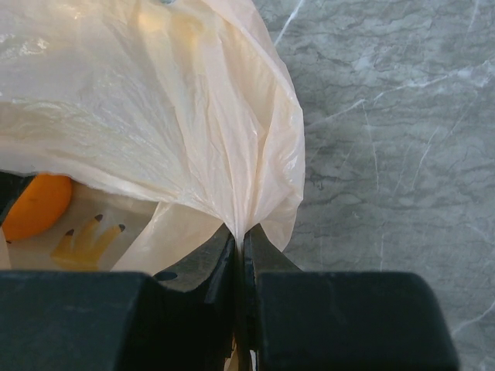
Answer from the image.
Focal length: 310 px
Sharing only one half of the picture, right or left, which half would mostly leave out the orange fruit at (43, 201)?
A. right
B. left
A
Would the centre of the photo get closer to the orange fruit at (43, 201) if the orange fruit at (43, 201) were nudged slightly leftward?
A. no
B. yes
A
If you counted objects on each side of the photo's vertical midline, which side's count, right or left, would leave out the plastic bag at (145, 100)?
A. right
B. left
A
